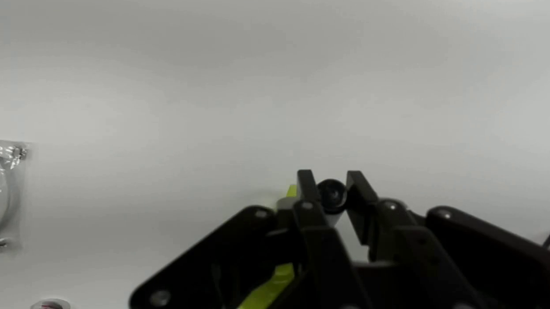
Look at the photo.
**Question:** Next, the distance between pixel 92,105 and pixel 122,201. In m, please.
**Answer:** around 0.125 m

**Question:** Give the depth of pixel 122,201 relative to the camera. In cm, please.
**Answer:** around 40.1 cm

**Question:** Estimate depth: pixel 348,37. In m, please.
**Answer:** around 0.361 m

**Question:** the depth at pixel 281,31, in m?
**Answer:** around 0.369 m

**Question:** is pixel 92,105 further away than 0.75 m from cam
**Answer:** no

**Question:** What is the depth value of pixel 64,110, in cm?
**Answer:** around 40.5 cm

